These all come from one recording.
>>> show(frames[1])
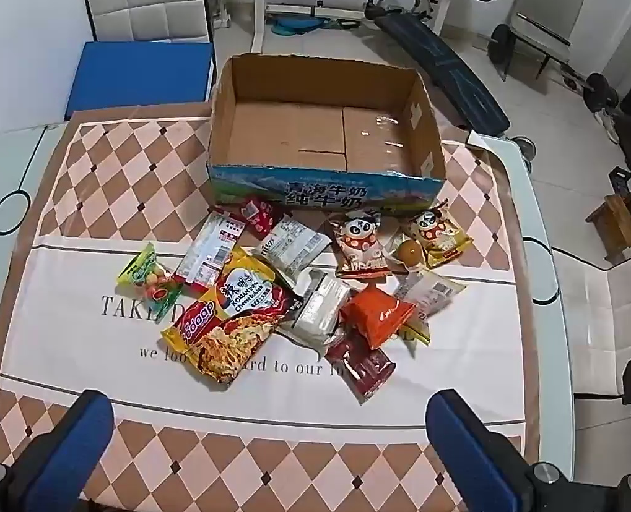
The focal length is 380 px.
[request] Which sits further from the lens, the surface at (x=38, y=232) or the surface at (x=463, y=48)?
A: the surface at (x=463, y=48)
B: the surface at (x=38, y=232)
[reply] A
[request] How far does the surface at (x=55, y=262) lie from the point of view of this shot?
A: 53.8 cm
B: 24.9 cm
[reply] A
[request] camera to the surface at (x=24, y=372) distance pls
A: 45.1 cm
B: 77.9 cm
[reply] A
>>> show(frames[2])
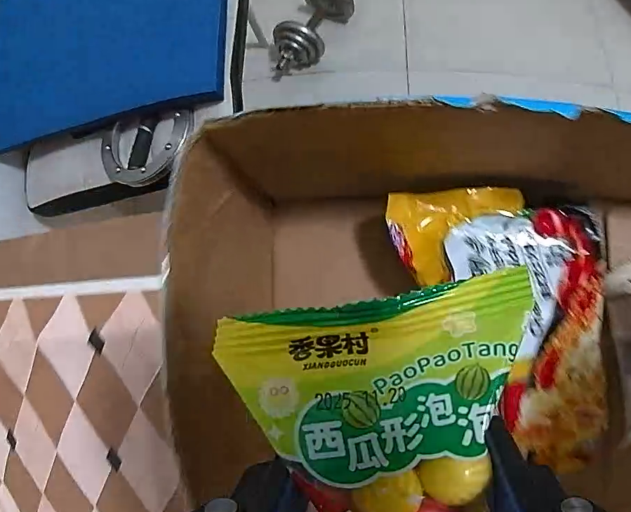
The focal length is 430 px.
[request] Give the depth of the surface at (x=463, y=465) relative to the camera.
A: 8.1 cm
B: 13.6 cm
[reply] A
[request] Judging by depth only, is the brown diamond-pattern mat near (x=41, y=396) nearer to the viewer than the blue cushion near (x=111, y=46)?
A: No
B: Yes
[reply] B
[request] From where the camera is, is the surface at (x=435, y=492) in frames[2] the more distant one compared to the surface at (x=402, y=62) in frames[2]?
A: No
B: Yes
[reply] A
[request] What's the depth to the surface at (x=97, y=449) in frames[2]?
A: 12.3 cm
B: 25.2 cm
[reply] B
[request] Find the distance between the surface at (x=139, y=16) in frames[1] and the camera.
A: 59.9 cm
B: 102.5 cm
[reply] B
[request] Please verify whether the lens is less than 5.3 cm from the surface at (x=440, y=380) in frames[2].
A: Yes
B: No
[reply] B
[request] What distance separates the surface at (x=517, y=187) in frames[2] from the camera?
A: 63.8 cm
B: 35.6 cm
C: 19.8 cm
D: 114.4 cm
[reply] C
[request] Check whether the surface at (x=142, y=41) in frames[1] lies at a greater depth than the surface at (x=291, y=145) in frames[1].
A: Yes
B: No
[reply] A
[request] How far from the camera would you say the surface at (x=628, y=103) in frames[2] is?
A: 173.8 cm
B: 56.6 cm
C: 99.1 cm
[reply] C
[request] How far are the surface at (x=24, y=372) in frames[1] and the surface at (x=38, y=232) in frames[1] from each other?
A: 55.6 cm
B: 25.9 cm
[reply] B
